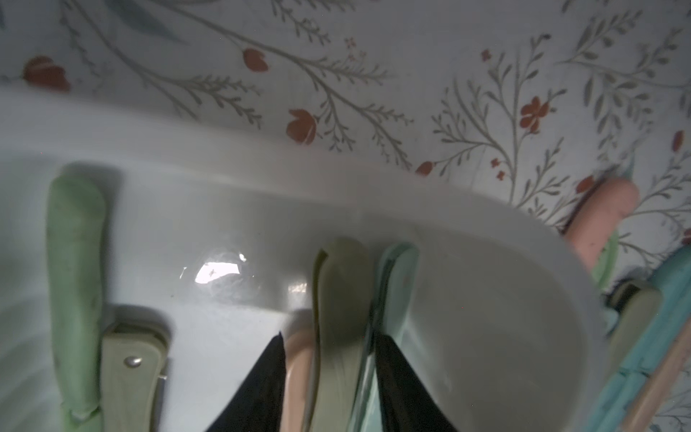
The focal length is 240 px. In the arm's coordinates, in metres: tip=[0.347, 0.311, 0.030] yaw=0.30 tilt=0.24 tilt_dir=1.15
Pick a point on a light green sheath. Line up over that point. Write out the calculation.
Light green sheath: pixel (337, 350)
Spot straight below the gripper: (336, 350)
Offset right in the picture ≈ 0.000 m
Offset up in the picture ≈ 0.001 m
Picture right, in the arm's axes = (cos(yaw), sin(yaw)) = (cos(0.30), sin(0.30)) = (0.955, 0.296)
Picture up, in the arm's axes = (-sin(yaw), cos(yaw)) = (-0.296, 0.955)
Move = offset right × picture right + offset up × picture up = 0.000 × (0.955, 0.296) + 0.001 × (-0.296, 0.955) = (0.000, 0.001) m
Target = tip + move = (0.347, 0.311) + (0.000, 0.001) = (0.347, 0.312) m
Distance to move = √(0.000² + 0.001²) = 0.001 m
Already lined up (within 0.02 m)? 0.001 < 0.02, so yes
